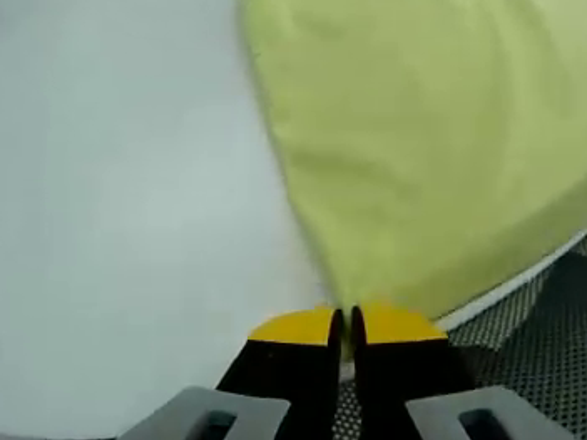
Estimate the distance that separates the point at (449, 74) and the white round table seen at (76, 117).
19.6 centimetres
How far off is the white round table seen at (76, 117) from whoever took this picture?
15.8 centimetres
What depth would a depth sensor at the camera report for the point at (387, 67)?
15.5 centimetres
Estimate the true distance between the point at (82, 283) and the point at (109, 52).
12.1 centimetres
